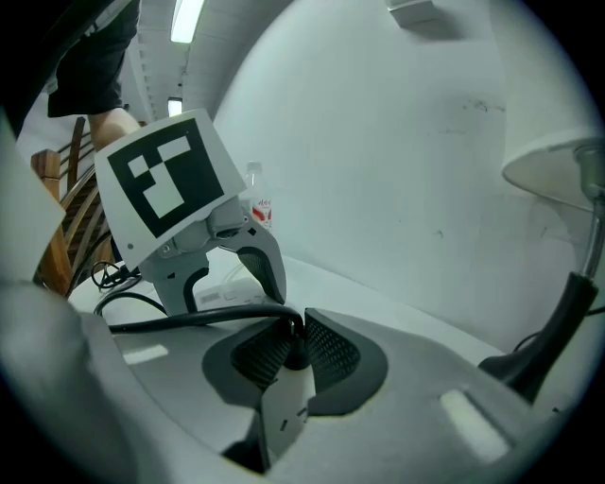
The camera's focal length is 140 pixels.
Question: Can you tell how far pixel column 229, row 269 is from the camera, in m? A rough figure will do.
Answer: 0.29

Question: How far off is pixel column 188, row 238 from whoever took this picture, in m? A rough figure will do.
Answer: 0.09

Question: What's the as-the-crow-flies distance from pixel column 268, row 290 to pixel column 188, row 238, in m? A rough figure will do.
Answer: 0.11

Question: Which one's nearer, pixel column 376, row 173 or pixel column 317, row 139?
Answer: pixel column 376, row 173

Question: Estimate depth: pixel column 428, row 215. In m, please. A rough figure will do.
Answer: 0.16

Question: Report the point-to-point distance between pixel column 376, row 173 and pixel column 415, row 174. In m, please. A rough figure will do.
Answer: 0.06

